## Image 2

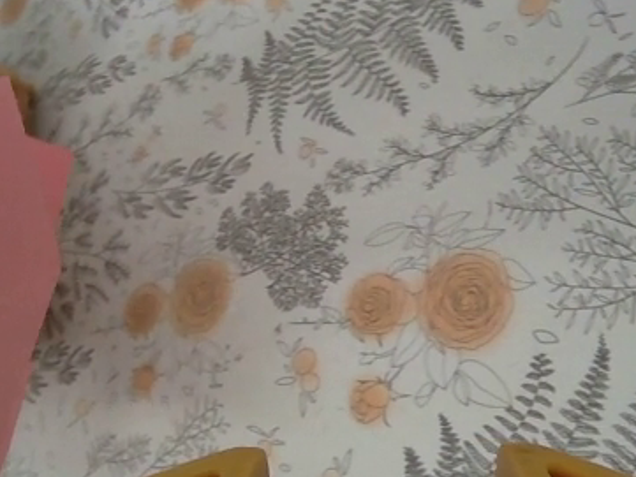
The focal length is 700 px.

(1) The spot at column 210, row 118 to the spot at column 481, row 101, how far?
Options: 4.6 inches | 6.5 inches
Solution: 6.5 inches
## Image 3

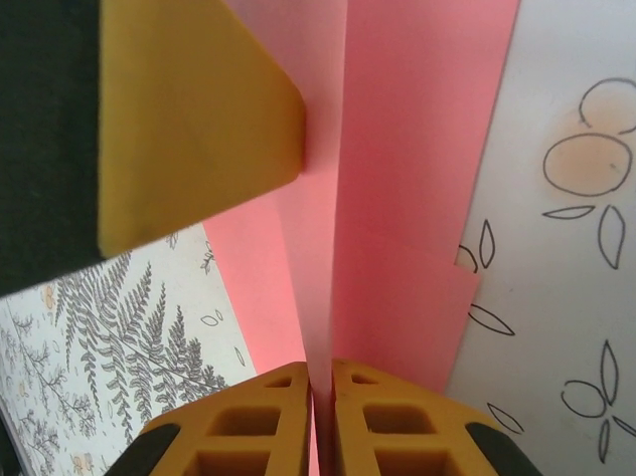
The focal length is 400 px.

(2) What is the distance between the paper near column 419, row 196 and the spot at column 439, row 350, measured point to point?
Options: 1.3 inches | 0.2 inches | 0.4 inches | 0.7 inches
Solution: 1.3 inches
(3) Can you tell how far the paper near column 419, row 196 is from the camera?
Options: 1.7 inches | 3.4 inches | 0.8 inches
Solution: 3.4 inches
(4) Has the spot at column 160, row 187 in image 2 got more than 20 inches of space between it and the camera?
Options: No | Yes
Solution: No
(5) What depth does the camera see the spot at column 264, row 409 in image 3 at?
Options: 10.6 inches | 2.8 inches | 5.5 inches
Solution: 2.8 inches
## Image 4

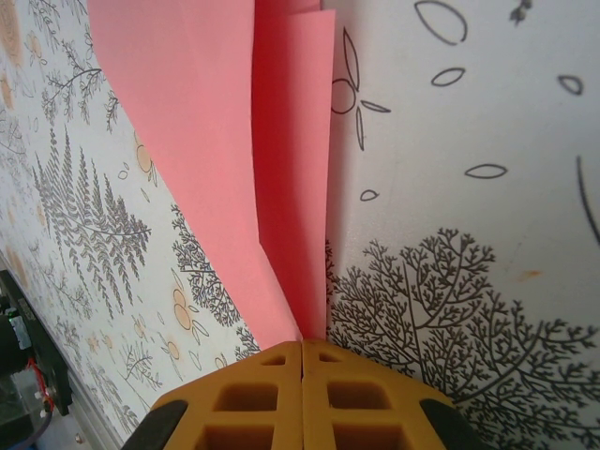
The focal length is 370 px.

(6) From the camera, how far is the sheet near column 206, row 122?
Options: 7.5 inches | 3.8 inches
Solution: 3.8 inches
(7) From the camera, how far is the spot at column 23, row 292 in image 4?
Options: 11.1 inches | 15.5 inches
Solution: 15.5 inches
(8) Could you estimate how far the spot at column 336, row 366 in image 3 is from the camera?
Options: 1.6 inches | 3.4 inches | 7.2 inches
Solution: 3.4 inches
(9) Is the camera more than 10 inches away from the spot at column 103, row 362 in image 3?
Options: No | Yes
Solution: No
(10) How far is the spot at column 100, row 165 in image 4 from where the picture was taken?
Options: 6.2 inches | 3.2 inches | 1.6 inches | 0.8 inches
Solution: 6.2 inches
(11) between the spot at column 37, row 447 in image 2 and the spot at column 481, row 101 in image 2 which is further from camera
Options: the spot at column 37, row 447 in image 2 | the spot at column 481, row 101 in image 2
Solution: the spot at column 37, row 447 in image 2
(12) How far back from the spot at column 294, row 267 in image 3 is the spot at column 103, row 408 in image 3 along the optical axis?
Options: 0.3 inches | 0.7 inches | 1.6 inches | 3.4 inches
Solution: 3.4 inches
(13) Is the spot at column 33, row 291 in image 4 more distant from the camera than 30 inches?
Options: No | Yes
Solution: No
